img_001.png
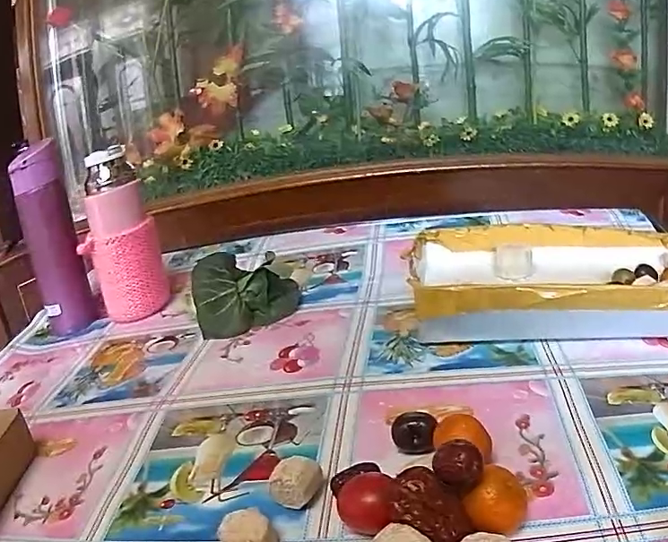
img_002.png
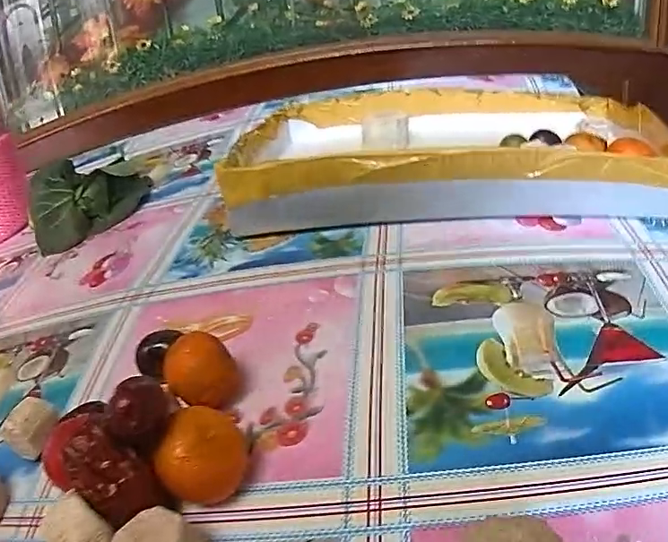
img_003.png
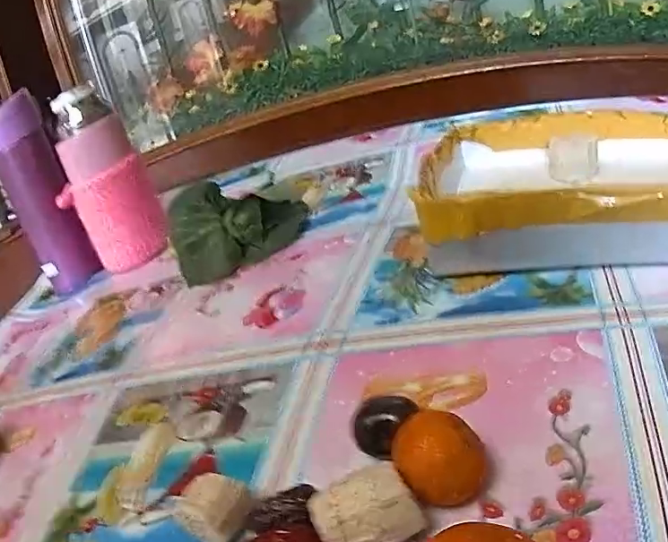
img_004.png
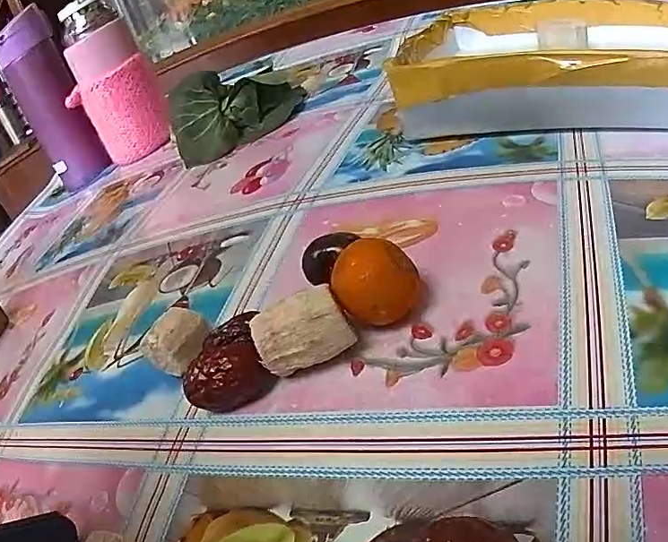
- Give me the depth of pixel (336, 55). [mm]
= 529
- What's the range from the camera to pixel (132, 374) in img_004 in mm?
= 242
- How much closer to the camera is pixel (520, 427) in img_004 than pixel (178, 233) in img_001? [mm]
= 1334
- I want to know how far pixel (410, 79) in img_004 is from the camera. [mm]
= 285
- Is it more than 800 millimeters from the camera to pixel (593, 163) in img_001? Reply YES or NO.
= YES
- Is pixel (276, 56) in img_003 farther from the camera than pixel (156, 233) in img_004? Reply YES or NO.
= YES
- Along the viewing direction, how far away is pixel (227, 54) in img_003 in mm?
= 1336
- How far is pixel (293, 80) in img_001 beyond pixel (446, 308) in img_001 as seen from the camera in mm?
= 1031
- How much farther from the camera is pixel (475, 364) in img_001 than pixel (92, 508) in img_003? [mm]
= 143
